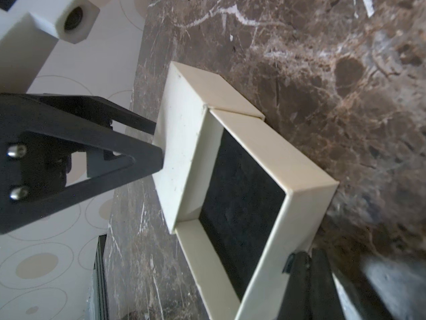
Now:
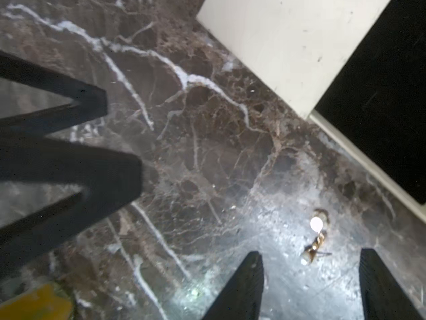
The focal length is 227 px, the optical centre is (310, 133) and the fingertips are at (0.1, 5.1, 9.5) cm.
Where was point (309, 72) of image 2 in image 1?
[172, 197]
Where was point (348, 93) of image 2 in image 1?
[210, 206]
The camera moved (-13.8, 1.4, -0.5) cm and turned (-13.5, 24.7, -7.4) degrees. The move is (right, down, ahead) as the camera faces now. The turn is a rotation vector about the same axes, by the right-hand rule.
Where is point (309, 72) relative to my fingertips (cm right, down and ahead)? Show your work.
Same point in image 1: (172, 197)
Lens distortion: small
Without the rotation = (172, 197) rotated by (13.5, -24.7, 7.4) degrees = (-23, 124)
Shift in x = -23 - 309 = -332 px
Pixels from centre = -23 - 310 = -333 px
Depth = (focal length * move right - pixels from centre * move ahead) / shift = (227 * (-13.8) - (-333) * (-0.5)) / (-332) = (-3132.6 - 166.5) / (-332) = -3299.1 / (-332) = 9.9 cm
Right of the camera: about -0.1 cm
Down from the camera: about -2.5 cm
From the fingertips = (right, down, depth) - fingertips = (-0.1, -2.5, 9.9) - (0.1, 5.1, 9.5) = (-0.2, -7.6, 0.4) cm
Is that point where the fingertips would close? no
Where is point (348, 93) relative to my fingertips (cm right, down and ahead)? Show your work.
Same point in image 1: (210, 206)
Lens distortion: small
Without the rotation = (210, 206) rotated by (13.5, -24.7, 7.4) degrees = (55, 140)
Shift in x = 55 - 348 = -293 px
Pixels from centre = 55 - 310 = -255 px
Depth = (focal length * move right - pixels from centre * move ahead) / shift = (227 * (-13.8) - (-255) * (-0.5)) / (-293) = (-3132.6 - 127.5) / (-293) = -3260.1 / (-293) = 11.1 cm
Right of the camera: about 1.8 cm
Down from the camera: about -1.8 cm
From the fingertips = (right, down, depth) - fingertips = (1.8, -1.8, 11.1) - (0.1, 5.1, 9.5) = (1.7, -6.9, 1.6) cm
Is that point where the fingertips would close? no
